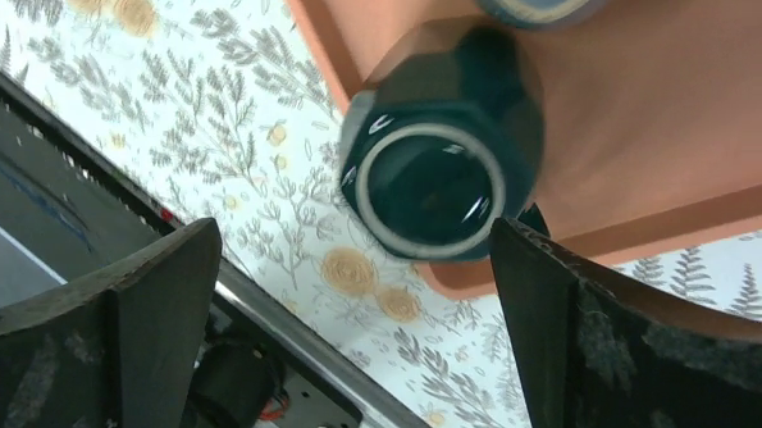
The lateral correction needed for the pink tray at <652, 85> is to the right.
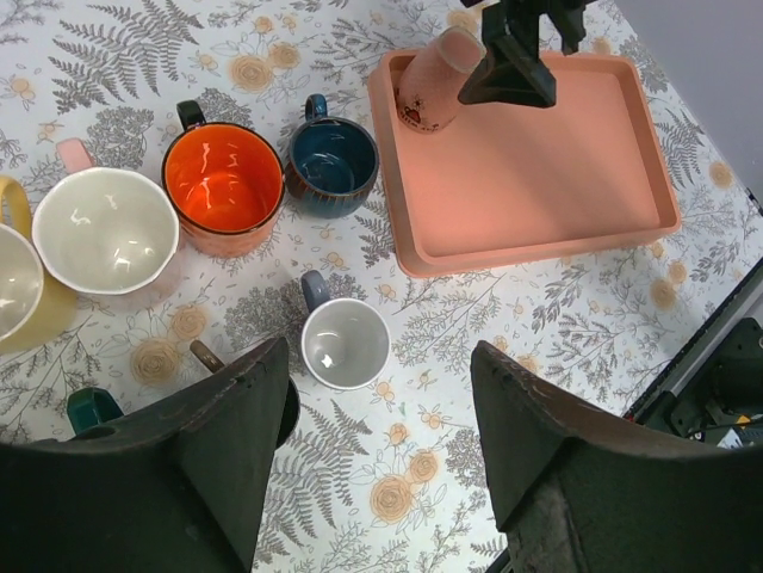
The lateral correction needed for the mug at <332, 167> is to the left.
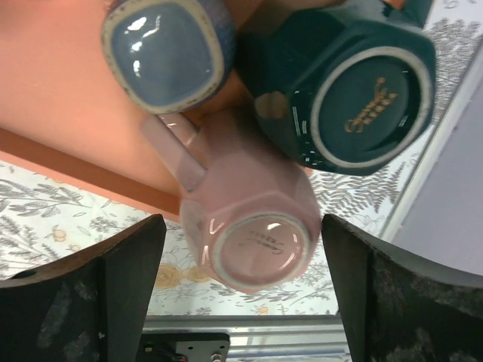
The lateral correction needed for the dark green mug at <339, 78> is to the right.
